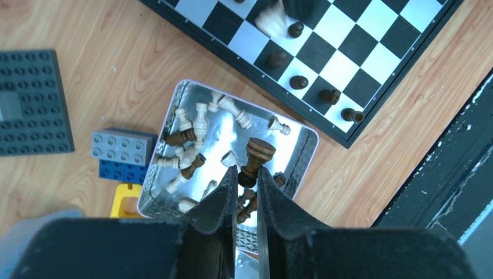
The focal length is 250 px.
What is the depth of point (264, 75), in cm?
29.7
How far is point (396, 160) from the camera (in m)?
0.34
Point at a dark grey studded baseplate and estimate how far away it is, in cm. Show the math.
Location: (32, 102)
Opposite edges: (33, 50), (37, 154)
Span in pixels = √((37 − 33)² + (154 − 50)²) = 104 px
Physical span ≈ 12.8 cm
Distance = focal length × physical span / span in pixels = 250 × 12.8 / 104 = 30.8 cm
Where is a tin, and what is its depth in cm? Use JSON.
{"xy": [300, 162], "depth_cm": 32.3}
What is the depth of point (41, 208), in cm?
34.5
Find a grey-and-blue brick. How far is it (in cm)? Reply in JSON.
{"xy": [122, 154], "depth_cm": 29.0}
